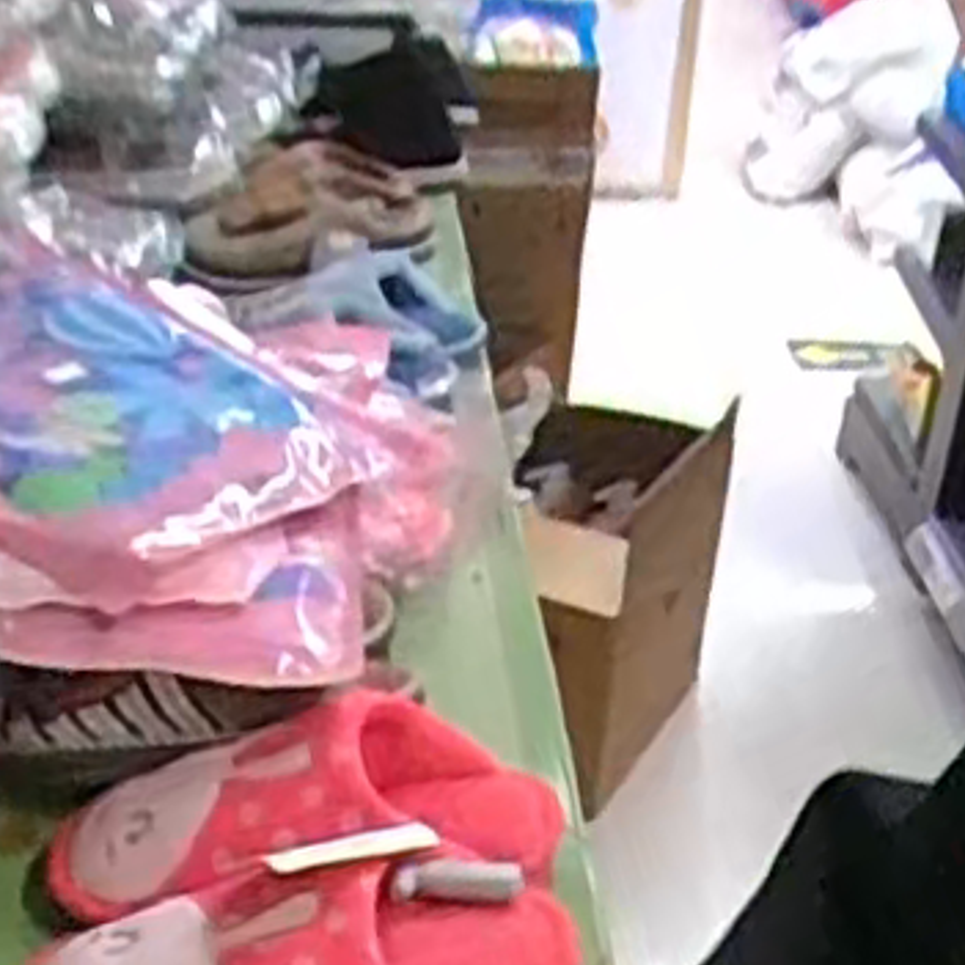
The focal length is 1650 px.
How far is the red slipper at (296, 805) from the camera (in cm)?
66.5
